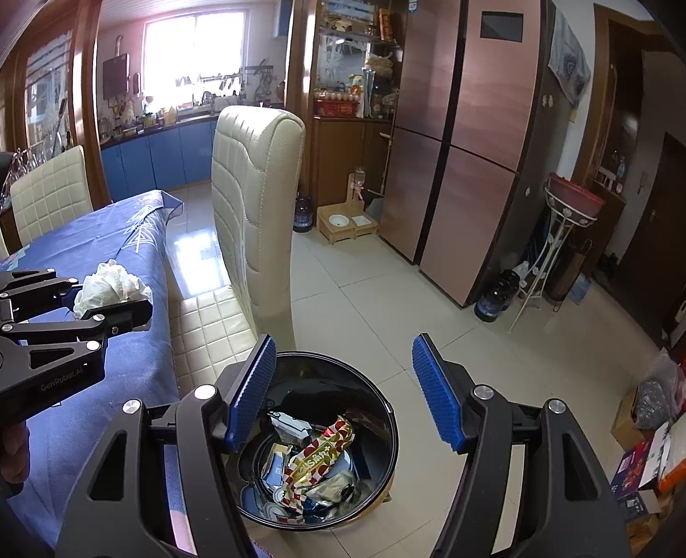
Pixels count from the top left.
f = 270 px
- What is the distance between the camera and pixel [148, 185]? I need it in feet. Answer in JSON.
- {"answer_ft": 7.7}
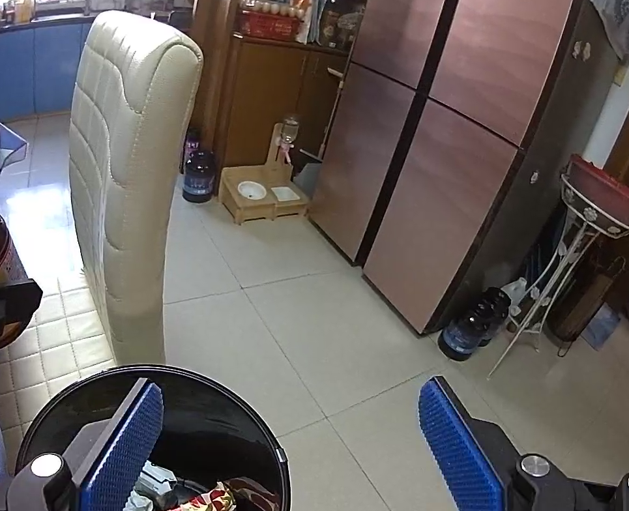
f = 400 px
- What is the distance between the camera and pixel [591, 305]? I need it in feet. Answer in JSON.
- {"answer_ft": 4.9}
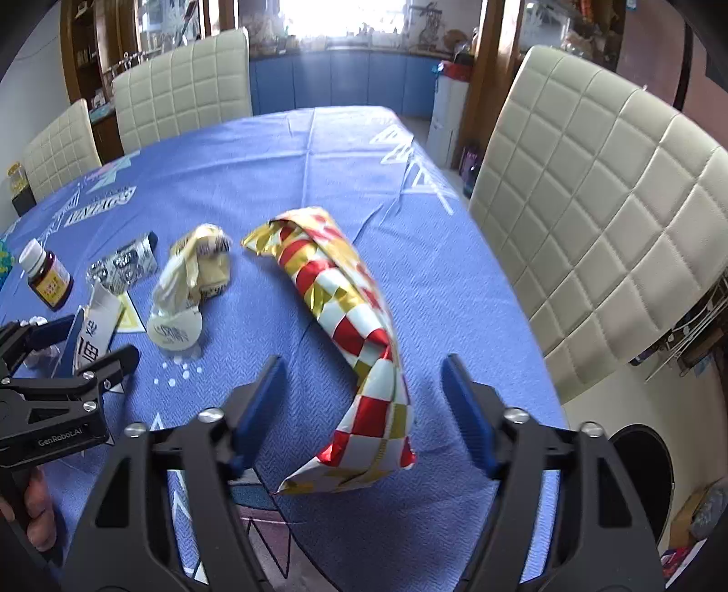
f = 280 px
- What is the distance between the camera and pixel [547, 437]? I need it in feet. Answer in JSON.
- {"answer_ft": 0.2}
